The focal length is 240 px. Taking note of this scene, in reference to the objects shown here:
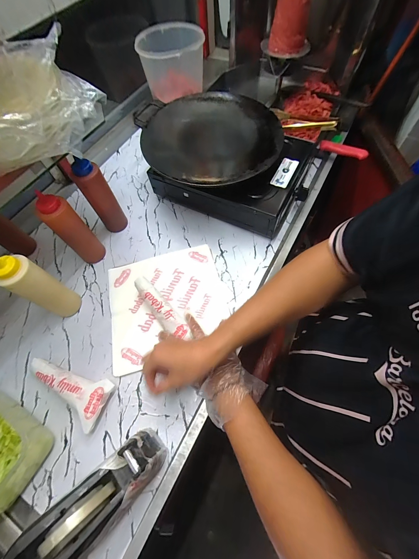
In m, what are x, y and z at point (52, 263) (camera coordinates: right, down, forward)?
(-0.396, -0.040, 0.596)

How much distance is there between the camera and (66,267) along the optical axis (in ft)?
1.94

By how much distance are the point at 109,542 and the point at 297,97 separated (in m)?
1.11

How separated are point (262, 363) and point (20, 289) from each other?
766mm

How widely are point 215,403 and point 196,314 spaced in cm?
18.7

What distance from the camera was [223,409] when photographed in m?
0.37

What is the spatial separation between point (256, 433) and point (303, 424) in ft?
0.26

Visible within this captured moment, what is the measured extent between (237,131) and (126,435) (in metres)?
0.69

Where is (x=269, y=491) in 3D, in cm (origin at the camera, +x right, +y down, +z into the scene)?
(7.4, 26.3, 29.4)

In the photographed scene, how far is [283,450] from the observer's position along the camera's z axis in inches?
12.66

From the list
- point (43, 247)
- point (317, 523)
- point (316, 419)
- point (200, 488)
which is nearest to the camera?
point (317, 523)

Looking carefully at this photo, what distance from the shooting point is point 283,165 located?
1.899ft

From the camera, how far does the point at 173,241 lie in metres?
0.61

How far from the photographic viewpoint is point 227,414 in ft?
1.19

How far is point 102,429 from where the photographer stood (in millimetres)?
432

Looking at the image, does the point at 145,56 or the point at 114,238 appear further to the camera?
the point at 145,56

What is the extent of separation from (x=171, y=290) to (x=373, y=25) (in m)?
0.89

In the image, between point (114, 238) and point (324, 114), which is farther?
point (324, 114)

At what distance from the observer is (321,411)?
322 millimetres

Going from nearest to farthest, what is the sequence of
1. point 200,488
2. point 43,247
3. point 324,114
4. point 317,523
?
point 317,523
point 43,247
point 324,114
point 200,488

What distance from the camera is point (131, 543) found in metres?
0.36

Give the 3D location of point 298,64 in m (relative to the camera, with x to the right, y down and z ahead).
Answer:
(0.265, -0.640, 0.706)

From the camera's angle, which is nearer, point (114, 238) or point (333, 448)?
point (333, 448)
